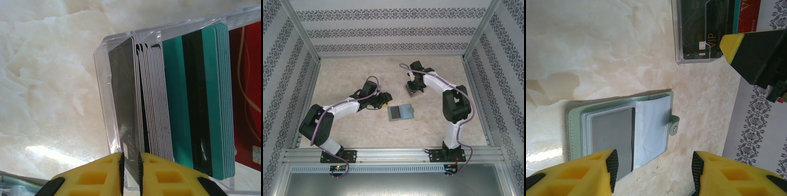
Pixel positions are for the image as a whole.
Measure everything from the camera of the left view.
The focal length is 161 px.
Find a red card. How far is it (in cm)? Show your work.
Pixel: (244, 81)
Edges: (245, 26), (245, 164)
Size in pixels = 164 − 26 = 138 px
Physical size ≈ 8.4 cm
Distance = focal length × physical size ÷ size in pixels = 161 × 8.4 ÷ 138 = 9.8 cm
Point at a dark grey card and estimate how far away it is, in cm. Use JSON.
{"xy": [124, 102], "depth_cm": 10.7}
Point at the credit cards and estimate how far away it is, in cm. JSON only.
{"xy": [191, 102], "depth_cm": 9.6}
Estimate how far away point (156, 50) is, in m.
0.09
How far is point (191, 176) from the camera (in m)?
0.06
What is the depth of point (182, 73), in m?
0.10
